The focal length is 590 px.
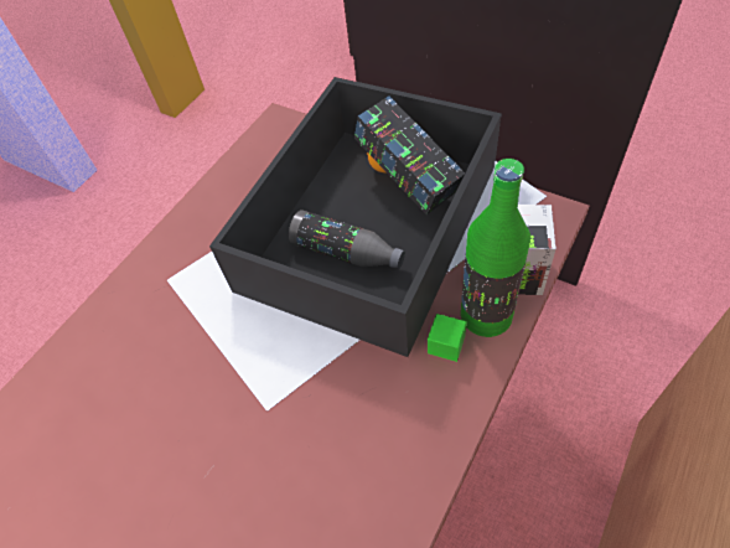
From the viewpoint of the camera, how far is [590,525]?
131.9 centimetres

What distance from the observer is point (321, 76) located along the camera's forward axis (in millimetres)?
2318

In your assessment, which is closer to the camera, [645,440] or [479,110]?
[479,110]

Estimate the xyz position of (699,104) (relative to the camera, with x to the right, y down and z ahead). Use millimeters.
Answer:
(1160, -587, 2044)

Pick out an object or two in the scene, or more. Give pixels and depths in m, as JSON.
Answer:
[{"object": "cube", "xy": [446, 337], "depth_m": 0.807}, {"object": "bottle", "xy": [496, 256], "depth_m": 0.697}, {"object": "box", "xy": [408, 155], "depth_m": 0.919}]

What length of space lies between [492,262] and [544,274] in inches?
6.69

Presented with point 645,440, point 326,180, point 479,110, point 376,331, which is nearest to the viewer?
point 376,331

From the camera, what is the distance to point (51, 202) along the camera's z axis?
2044 millimetres

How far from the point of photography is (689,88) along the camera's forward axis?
2095 mm

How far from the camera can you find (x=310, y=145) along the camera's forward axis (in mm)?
1005

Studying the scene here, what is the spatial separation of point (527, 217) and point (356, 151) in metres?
0.386

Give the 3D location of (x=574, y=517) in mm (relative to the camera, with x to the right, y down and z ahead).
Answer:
(468, 544, 1330)

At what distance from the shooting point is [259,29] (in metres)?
2.544

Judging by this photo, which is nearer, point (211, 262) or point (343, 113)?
point (211, 262)

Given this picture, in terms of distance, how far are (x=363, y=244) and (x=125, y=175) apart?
150.1 cm

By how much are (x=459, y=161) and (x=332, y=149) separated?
234 millimetres

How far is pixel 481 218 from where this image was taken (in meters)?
0.695

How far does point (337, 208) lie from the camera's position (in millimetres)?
1010
